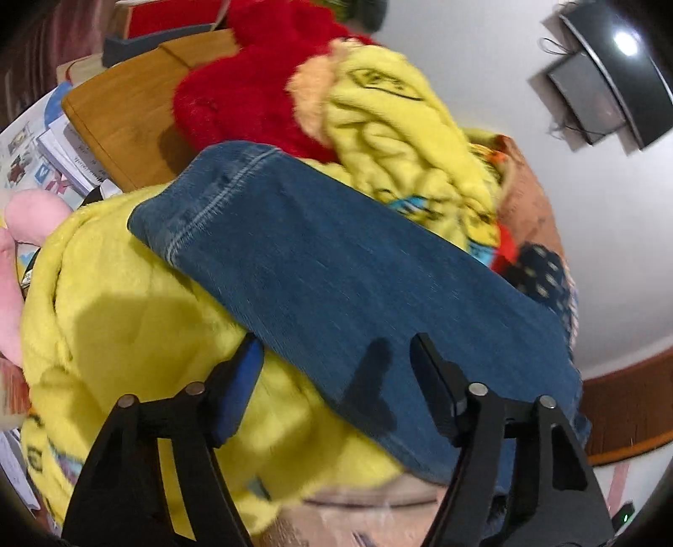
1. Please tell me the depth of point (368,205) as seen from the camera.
168 millimetres
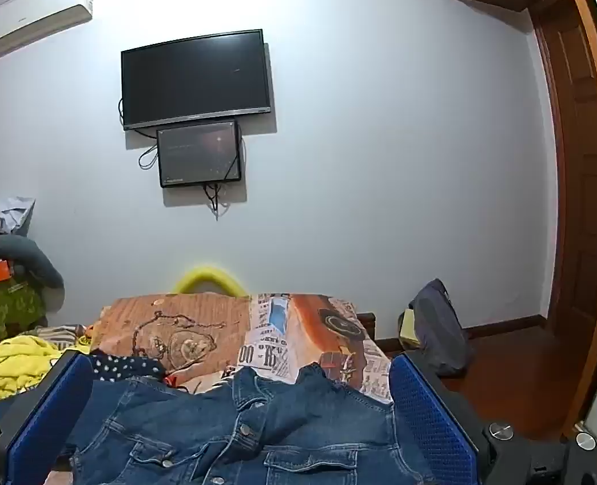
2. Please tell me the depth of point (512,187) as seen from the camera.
1803 millimetres
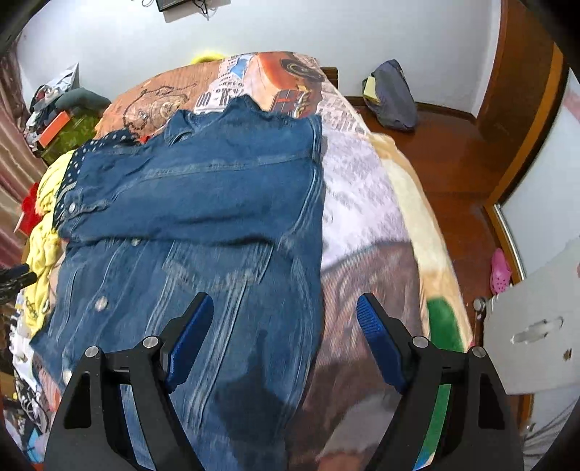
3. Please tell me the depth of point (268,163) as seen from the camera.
262 millimetres
